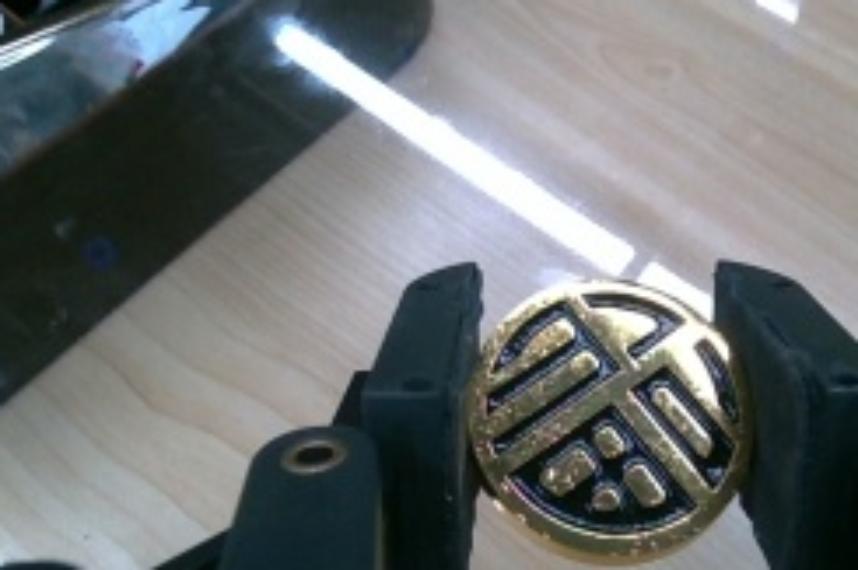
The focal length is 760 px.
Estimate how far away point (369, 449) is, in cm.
6.9
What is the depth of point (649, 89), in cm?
26.8
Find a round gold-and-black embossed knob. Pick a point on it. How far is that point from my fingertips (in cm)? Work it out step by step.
Where the fingertips would meet: at (594, 313), depth ≈ 11.2 cm
Round gold-and-black embossed knob: at (611, 421), depth ≈ 8.7 cm
Forward = object depth - fingertip depth = 8.7 - 11.2 = -2.5 cm
Right of the fingertips ≈ 0.0 cm
Down from the fingertips ≈ 1.1 cm
Distance = √(forward² + right² + down²) = √((-2.5)² + 0.0² + 1.1²) = 2.7 cm
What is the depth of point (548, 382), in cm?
8.9
